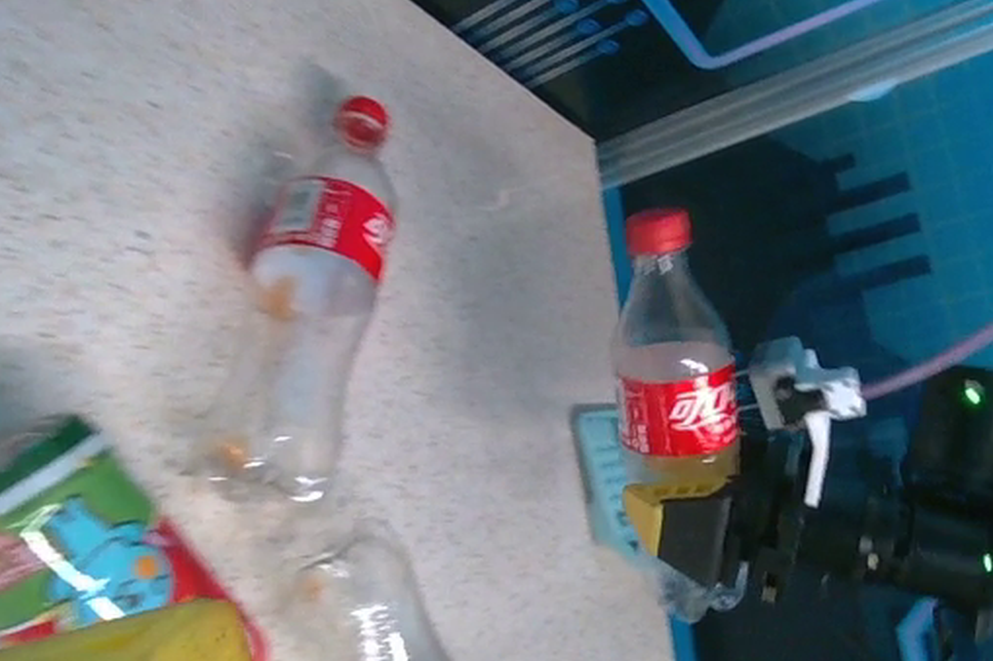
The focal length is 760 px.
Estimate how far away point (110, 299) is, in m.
0.326
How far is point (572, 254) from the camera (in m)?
0.730
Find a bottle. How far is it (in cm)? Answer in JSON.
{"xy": [318, 262], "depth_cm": 36.7}
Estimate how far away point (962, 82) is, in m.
0.719
